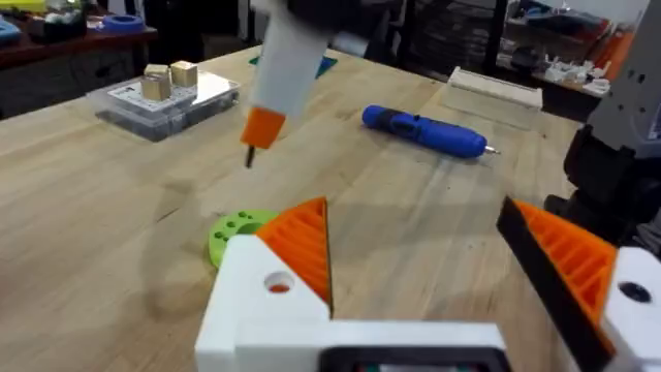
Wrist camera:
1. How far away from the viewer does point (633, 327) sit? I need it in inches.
It's about 3.9 inches away.
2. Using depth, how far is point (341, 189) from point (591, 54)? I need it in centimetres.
approx 209.0 centimetres
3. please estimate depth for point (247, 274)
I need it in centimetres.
Roughly 11.0 centimetres.
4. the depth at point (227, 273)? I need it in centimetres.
It's 11.0 centimetres away.
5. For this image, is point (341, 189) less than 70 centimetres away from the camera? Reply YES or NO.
YES.
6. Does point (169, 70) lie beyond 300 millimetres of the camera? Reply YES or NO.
YES.
